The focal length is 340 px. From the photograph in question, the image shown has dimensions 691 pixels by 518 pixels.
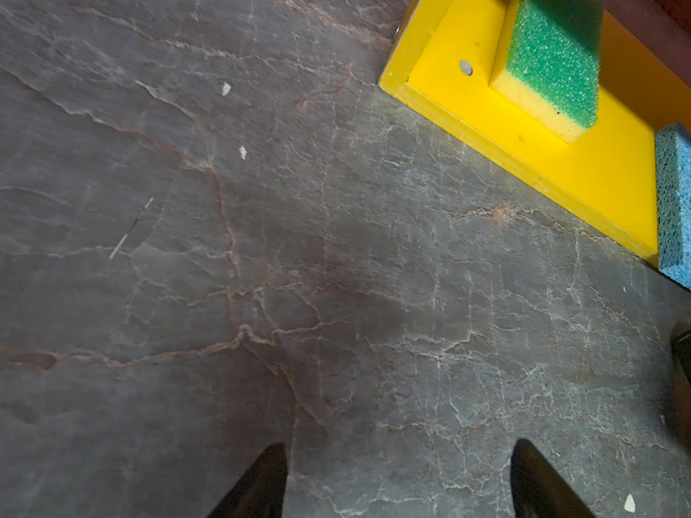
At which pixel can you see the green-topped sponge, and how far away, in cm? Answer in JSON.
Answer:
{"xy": [549, 48], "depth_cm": 19.6}

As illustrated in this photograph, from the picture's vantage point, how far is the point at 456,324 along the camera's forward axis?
16.8cm

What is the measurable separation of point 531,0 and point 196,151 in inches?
8.39

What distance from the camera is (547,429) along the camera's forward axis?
0.17 m

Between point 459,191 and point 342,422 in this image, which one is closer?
point 342,422

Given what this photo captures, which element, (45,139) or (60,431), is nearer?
(60,431)

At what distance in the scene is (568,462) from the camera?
6.54 inches

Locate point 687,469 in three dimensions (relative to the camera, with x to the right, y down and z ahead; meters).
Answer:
(0.218, 0.126, 0.188)

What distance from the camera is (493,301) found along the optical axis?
0.18m

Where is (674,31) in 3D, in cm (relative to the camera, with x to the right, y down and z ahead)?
(36.8, -23.9, 33.7)

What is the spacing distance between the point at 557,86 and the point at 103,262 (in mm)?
236

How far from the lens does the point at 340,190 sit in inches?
6.68

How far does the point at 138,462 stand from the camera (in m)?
0.12

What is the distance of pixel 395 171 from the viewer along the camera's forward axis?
0.18 meters

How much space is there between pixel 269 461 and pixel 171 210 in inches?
3.89

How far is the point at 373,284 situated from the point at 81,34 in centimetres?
14.8

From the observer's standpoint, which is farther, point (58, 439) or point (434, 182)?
point (434, 182)

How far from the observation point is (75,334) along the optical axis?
0.13 metres
